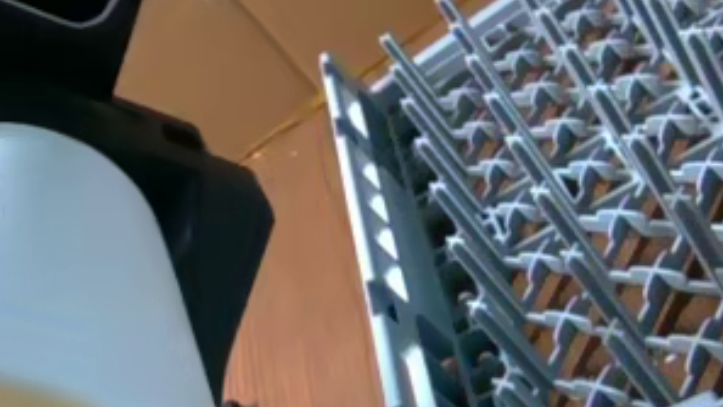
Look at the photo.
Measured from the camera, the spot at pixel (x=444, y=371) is 0.48 m away.
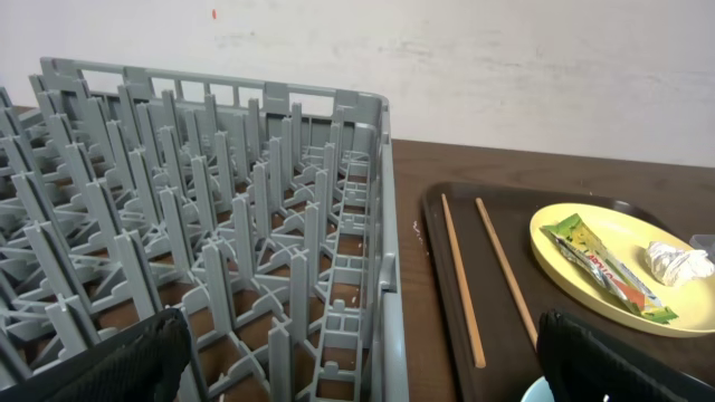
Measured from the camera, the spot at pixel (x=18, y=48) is 0.53 m away.
